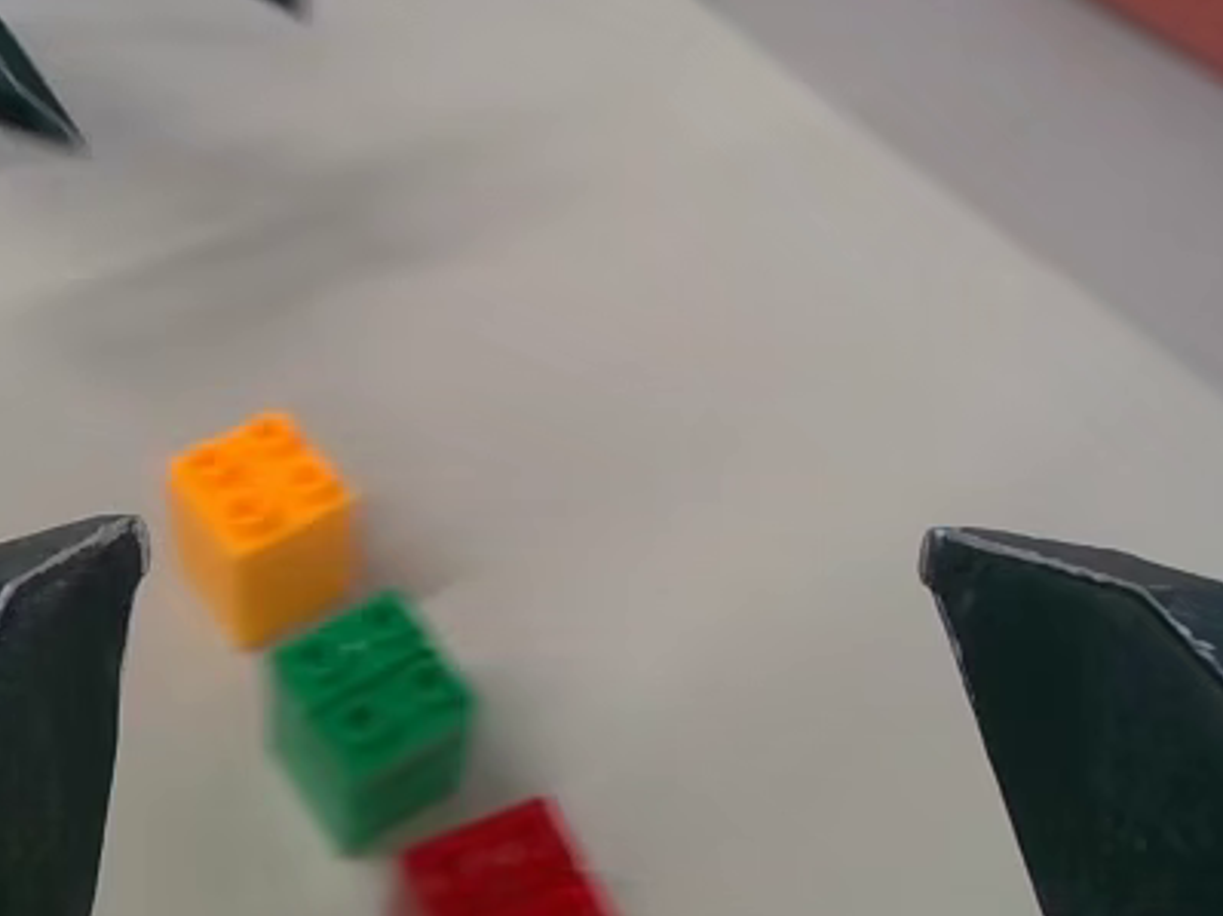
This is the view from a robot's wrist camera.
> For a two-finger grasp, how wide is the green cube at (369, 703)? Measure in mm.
Somewhere near 40 millimeters.
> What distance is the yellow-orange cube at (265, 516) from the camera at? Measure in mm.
Roughly 254 millimeters.
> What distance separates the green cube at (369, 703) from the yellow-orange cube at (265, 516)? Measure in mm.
My estimate is 47 millimeters.
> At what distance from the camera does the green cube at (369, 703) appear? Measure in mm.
The depth is 231 millimeters.
